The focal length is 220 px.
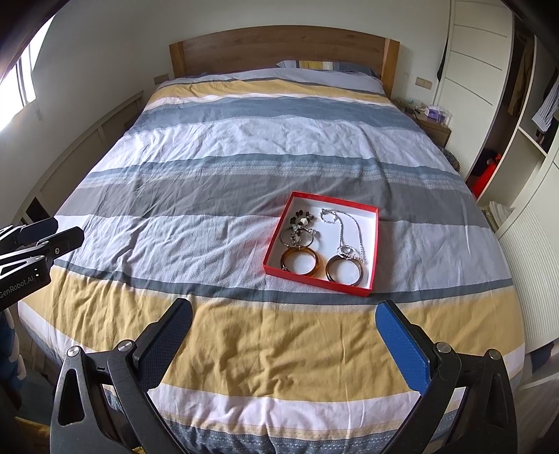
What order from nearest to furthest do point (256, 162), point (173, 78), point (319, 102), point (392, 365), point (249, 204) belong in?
point (392, 365), point (249, 204), point (256, 162), point (319, 102), point (173, 78)

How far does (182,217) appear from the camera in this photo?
0.491 meters

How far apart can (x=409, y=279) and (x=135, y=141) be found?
3.956ft

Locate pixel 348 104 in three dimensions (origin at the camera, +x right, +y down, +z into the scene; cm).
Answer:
(34.8, -72.2, 96.9)

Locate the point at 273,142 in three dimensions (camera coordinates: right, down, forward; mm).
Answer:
(-38, -329, 691)

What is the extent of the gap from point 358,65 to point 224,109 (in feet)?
3.678

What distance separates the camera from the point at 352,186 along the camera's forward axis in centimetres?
54.5

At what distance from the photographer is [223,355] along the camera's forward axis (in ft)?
1.013

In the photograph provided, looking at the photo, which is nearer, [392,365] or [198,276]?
[392,365]

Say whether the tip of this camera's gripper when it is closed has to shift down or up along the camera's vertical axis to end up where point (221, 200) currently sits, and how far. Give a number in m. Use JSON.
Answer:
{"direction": "up", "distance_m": 0.131}

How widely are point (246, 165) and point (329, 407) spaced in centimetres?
62.7

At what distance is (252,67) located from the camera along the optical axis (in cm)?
129.9

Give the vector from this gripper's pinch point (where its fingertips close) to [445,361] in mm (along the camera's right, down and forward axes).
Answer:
(61, 11, -74)

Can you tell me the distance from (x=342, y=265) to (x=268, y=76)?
1341 millimetres

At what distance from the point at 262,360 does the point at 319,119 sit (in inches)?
35.30

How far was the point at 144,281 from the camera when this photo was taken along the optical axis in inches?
15.35

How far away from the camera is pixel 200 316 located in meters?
0.351

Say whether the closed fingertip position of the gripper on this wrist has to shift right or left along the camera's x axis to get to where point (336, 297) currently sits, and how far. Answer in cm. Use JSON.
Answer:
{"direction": "right", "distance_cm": 9.5}

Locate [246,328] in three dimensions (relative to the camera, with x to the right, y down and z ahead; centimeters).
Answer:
(-6.6, 15.6, 34.6)

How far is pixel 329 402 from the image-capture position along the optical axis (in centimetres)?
26.6

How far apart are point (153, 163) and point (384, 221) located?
770 millimetres

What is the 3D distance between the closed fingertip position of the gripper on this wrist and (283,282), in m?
0.274

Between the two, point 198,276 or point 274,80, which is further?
point 274,80

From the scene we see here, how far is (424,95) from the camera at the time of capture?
1.322 metres

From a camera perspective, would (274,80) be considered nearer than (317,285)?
No

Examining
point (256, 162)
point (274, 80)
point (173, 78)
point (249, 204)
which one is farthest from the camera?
point (173, 78)

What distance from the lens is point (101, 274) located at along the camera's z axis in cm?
38.9
